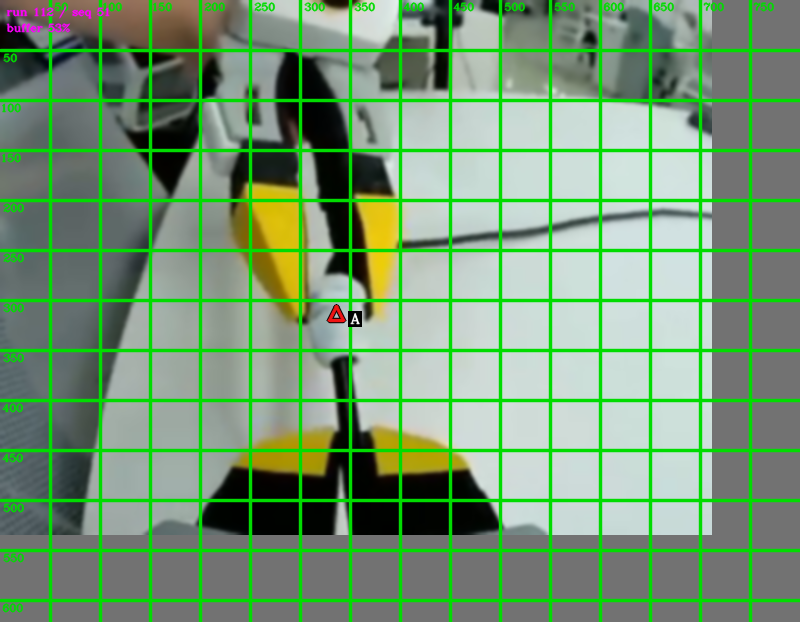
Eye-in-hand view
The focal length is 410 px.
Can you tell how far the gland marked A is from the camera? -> 0.134 metres.
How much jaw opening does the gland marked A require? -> 0.019 metres.
